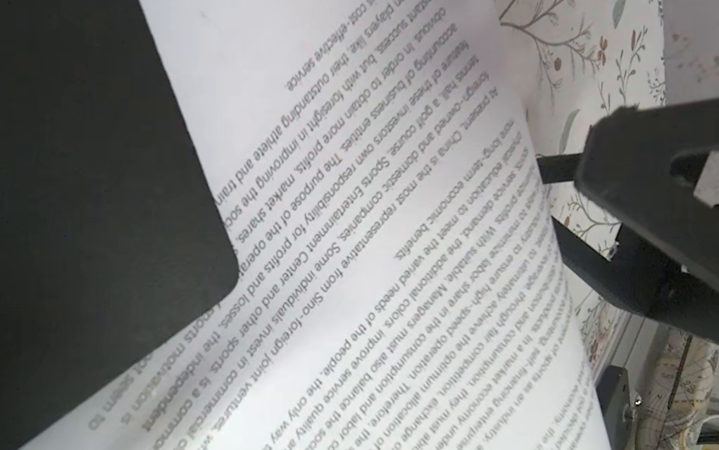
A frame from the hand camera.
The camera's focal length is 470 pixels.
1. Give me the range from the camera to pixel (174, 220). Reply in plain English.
The estimated depth of pixel (174, 220) from the camera is 0.100 meters.
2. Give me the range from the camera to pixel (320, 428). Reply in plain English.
The estimated depth of pixel (320, 428) from the camera is 0.133 meters.
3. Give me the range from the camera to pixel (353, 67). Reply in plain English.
The estimated depth of pixel (353, 67) from the camera is 0.139 meters.
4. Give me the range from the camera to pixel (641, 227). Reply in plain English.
The estimated depth of pixel (641, 227) from the camera is 0.119 meters.
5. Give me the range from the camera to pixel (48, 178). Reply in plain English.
The estimated depth of pixel (48, 178) from the camera is 0.081 meters.
